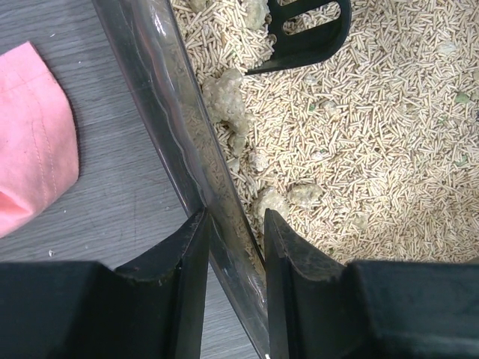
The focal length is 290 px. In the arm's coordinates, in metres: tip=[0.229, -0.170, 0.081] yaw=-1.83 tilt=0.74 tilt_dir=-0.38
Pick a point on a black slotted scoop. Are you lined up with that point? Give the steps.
Black slotted scoop: at (310, 46)
Spot straight below the gripper: (235, 214)
Offset right in the picture ≈ 0.040 m
Offset up in the picture ≈ 0.087 m
Picture right, in the arm's axes = (cos(yaw), sin(yaw)) = (cos(-1.83), sin(-1.83)) = (-0.256, -0.967)
Picture up, in the arm's axes = (-sin(yaw), cos(yaw)) = (0.967, -0.256)
Move = offset right * picture right + offset up * picture up = 0.040 * (-0.256, -0.967) + 0.087 * (0.967, -0.256) = (0.074, -0.061) m
New position = tip + move = (0.229, -0.170) + (0.074, -0.061) = (0.303, -0.231) m
Length of the move = sqrt(0.074^2 + (-0.061)^2) = 0.096 m
Lined up (within 0.02 m)? 0.096 >= 0.02, so no
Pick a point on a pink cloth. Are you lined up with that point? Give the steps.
Pink cloth: at (39, 151)
Spot straight below the gripper: (235, 214)
Offset right in the picture ≈ -0.115 m
Offset up in the picture ≈ 0.029 m
Picture right, in the arm's axes = (cos(yaw), sin(yaw)) = (cos(-1.83), sin(-1.83)) = (-0.256, -0.967)
Picture up, in the arm's axes = (-sin(yaw), cos(yaw)) = (0.967, -0.256)
Move = offset right * picture right + offset up * picture up = -0.115 * (-0.256, -0.967) + 0.029 * (0.967, -0.256) = (0.057, 0.104) m
New position = tip + move = (0.229, -0.170) + (0.057, 0.104) = (0.286, -0.066) m
Length of the move = sqrt(0.057^2 + 0.104^2) = 0.119 m
Lined up (within 0.02 m)? 0.119 >= 0.02, so no
